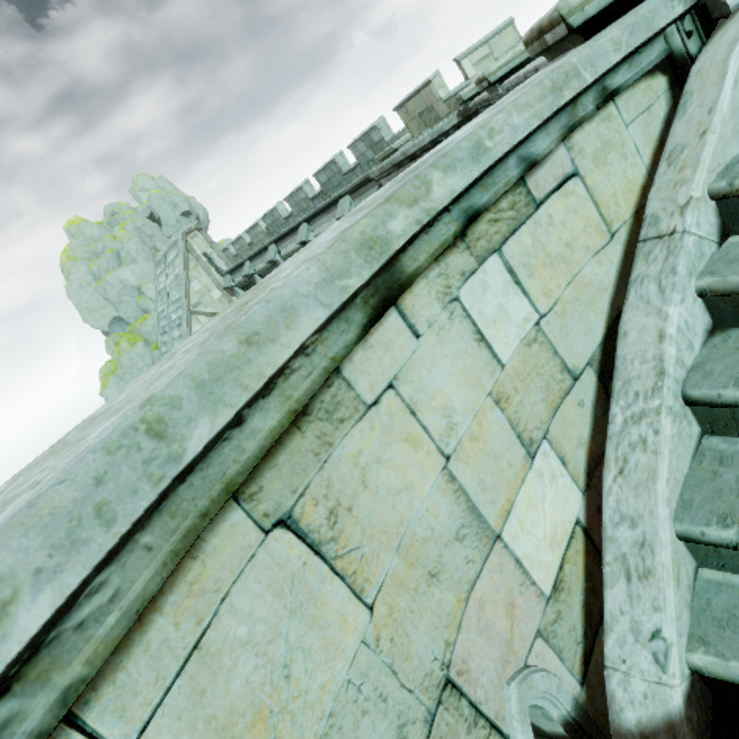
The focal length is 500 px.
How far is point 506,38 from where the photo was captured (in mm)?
15299

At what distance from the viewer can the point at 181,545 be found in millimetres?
1154

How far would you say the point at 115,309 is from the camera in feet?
145

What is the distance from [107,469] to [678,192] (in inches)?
102

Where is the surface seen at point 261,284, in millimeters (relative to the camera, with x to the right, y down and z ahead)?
(-425, -346, 2013)

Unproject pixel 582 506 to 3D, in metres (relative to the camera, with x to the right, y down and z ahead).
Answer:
(1.03, 0.64, 2.41)

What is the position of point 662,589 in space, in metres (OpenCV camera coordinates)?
(1.13, 0.84, 1.94)

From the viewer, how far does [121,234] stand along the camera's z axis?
145 feet

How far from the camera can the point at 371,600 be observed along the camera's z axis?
5.18 ft

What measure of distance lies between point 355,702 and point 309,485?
58 centimetres

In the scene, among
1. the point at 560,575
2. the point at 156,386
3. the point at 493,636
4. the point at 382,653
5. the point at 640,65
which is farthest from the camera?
the point at 640,65

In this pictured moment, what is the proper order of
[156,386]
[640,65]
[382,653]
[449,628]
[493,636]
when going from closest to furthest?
1. [156,386]
2. [382,653]
3. [449,628]
4. [493,636]
5. [640,65]

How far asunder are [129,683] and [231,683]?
0.24 metres

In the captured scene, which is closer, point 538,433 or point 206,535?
point 206,535

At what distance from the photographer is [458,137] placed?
2274mm

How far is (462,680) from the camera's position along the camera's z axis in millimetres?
1763

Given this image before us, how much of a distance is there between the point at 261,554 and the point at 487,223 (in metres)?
1.62

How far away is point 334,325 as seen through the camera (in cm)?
160

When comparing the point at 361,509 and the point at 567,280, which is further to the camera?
the point at 567,280

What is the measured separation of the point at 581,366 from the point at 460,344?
0.84m

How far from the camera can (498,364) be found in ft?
7.11

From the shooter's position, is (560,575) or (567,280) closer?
(560,575)

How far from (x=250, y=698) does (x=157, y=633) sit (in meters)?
0.29
